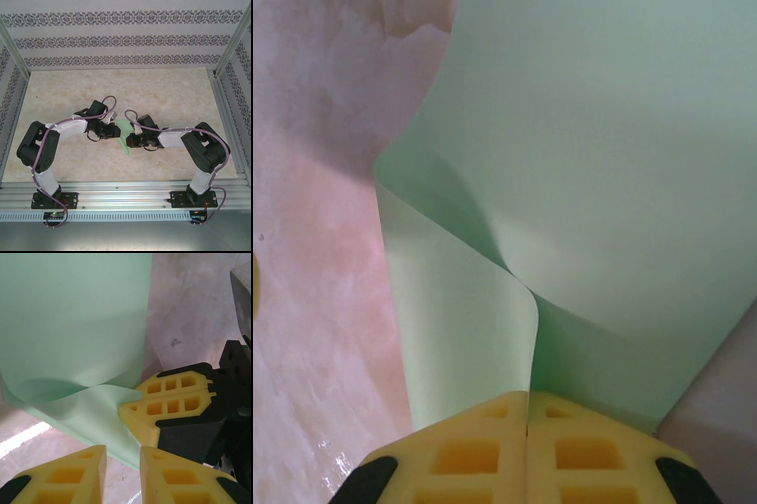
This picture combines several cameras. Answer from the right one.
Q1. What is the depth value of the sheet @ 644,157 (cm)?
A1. 7.6

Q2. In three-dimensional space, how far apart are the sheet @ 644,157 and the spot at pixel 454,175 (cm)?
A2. 5.0

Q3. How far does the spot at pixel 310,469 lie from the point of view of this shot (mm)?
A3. 161

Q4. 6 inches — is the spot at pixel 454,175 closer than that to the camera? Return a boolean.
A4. true

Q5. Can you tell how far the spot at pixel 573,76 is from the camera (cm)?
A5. 8.5

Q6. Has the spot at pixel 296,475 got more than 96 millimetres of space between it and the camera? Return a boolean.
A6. true

